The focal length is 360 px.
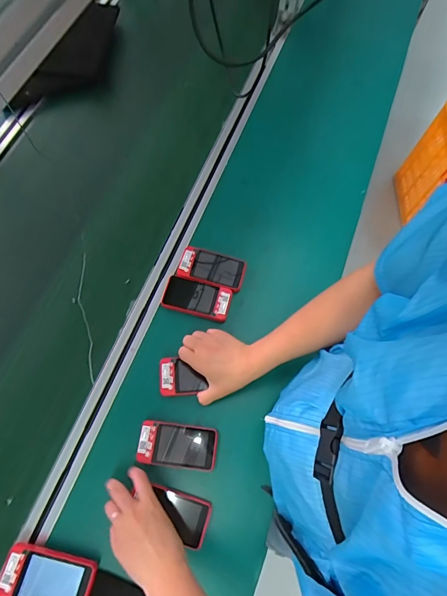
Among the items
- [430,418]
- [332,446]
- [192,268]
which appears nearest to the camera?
[430,418]

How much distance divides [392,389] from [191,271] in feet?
1.56

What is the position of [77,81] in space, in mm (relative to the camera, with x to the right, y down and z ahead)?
(-338, -502, 842)

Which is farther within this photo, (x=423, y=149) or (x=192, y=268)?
(x=423, y=149)

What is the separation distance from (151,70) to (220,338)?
71.9 centimetres

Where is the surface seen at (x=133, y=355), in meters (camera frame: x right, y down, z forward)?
(-0.158, 0.100, 0.633)

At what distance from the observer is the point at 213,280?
2.174 feet

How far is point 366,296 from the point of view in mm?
432

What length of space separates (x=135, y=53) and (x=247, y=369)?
83.1 cm

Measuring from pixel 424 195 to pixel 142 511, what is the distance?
157.2 cm

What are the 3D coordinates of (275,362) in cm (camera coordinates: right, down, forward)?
(7.5, 9.3, 52.3)

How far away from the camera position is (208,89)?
33.44 inches

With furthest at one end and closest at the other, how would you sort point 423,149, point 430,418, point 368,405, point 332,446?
1. point 423,149
2. point 332,446
3. point 368,405
4. point 430,418

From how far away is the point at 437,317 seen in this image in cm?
25.0

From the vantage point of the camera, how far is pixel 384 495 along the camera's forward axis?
21.1 cm

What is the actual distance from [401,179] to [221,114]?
120.9 cm

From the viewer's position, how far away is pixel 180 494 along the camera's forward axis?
1.779 ft

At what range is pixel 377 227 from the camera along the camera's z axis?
1779 millimetres

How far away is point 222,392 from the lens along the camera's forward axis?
22.19 inches

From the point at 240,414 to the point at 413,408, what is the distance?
0.40 m

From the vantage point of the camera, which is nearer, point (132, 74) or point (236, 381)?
point (236, 381)

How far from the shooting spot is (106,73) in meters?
0.86

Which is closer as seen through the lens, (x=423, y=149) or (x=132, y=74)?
(x=132, y=74)
